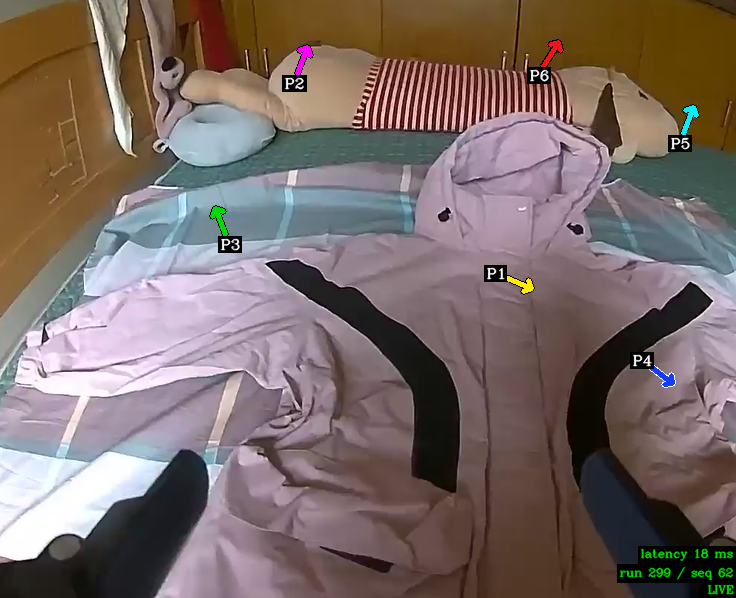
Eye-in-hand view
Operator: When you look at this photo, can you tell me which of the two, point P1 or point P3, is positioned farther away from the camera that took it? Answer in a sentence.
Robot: Between point P3 and point P1, the one that lies farther from the camera is point P3.
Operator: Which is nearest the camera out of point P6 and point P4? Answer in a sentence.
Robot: Weighing point P6 against point P4 for camera distance, the nearer is point P4.
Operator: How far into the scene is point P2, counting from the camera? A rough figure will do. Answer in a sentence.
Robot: The depth of point P2 is 1005 mm.
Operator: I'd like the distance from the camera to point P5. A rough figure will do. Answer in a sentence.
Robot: From the lens, point P5 is about 1051 mm away.
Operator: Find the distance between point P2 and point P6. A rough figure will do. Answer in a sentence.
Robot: The direct distance between point P2 and point P6 works out to 672 mm.
